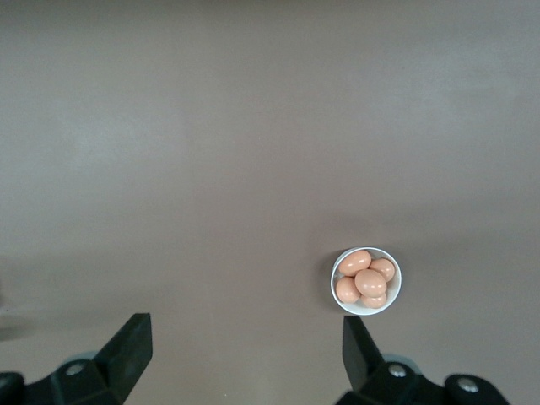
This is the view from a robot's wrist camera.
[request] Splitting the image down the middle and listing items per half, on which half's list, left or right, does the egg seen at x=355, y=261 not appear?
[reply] Left.
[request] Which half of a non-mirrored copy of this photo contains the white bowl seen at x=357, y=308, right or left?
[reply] Right.
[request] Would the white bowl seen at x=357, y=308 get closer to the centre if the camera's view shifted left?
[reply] No.
